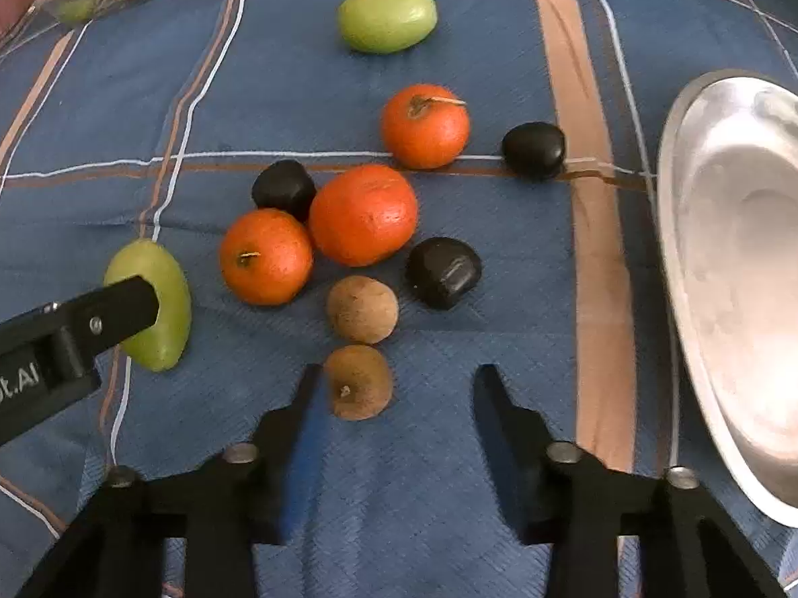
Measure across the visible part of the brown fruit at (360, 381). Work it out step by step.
True span ≈ 2.6 cm
Edge pixels: (354, 344), (366, 419)
Span in pixels = sqrt((366 - 354)^2 + (419 - 344)^2) = 76 px
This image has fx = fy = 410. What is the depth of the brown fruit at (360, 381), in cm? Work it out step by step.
Distance from the camera = focal length * true span / span in pixels = 410 * 2.6 / 76 = 14.0 cm
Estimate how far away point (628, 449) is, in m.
0.129
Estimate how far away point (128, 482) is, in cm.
6.2
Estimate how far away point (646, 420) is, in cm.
13.2
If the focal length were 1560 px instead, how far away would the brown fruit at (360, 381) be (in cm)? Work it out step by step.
Distance from the camera = focal length * true span / span in pixels = 1560 * 2.6 / 76 = 53.4 cm
